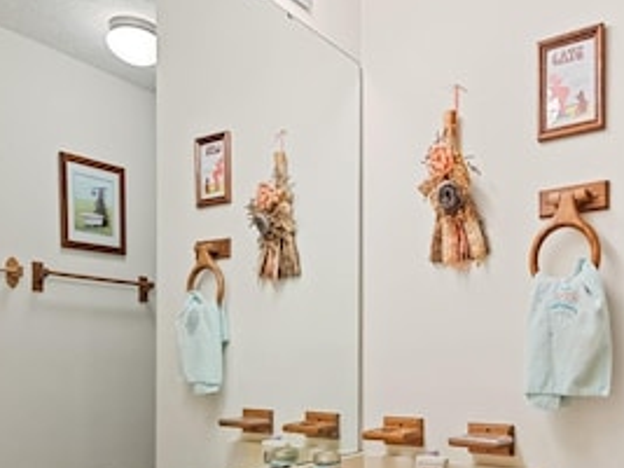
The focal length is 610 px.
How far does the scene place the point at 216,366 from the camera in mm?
1363

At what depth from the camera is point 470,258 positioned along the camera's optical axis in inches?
56.6

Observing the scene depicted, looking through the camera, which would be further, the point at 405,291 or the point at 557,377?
the point at 405,291

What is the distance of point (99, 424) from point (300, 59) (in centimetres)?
100

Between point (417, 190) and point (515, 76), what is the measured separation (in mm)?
357

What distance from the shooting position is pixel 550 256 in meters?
1.32

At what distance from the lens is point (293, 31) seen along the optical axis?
1658 millimetres

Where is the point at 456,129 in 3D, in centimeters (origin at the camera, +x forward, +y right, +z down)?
(152, 37, -24)

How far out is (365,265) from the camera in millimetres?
1662

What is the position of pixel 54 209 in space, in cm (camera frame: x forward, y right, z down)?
(117, -42, -2)

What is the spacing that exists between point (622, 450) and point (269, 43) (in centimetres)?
125

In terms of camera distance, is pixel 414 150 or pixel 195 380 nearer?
pixel 195 380

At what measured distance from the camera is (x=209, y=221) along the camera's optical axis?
143 centimetres

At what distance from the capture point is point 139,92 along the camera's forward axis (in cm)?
132

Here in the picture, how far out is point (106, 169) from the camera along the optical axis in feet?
4.10

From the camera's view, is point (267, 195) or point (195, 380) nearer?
point (195, 380)

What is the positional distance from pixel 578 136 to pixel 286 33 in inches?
29.8

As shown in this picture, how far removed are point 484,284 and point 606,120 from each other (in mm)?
445

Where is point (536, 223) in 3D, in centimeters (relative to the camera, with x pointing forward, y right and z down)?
(135, 52, -2)

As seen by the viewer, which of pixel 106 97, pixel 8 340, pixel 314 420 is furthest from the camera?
pixel 314 420

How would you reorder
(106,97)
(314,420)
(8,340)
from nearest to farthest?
1. (8,340)
2. (106,97)
3. (314,420)

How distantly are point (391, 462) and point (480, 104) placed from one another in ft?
3.03

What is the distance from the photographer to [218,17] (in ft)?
4.93
